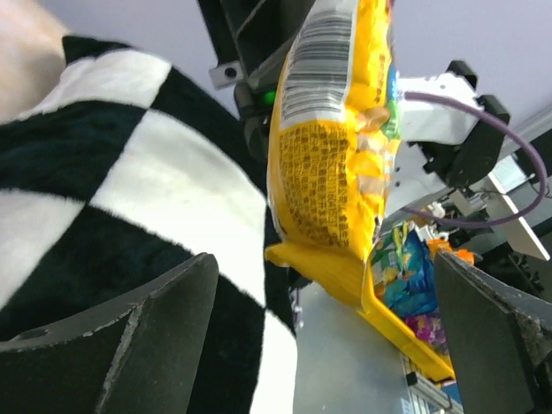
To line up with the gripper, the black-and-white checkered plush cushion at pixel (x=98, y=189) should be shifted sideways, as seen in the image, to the right.
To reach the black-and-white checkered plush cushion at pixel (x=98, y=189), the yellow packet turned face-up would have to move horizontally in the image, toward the left.
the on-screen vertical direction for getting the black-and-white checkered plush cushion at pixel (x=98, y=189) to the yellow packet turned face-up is up
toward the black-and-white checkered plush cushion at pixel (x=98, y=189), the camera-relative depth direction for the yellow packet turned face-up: farther
